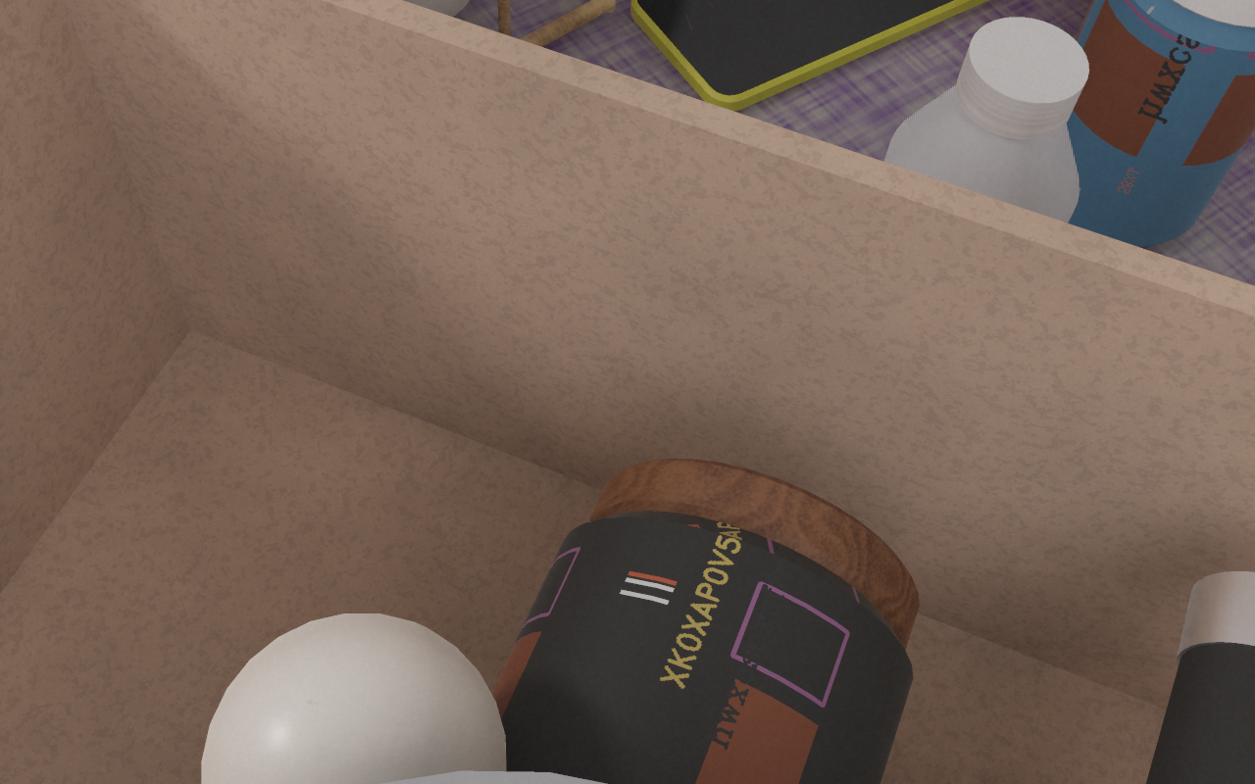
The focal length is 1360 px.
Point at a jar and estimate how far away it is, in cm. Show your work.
Location: (712, 638)
Edges: (530, 610), (906, 645)
Size in the image = sqrt((906 - 530)^2 + (645 - 610)^2) = 378 px
Physical size: about 8.4 cm
Depth = focal length * physical size / size in the image = 1360 * 8.4 / 378 = 30.2 cm
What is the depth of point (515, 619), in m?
0.40
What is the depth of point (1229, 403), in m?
0.28
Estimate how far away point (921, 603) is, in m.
0.40
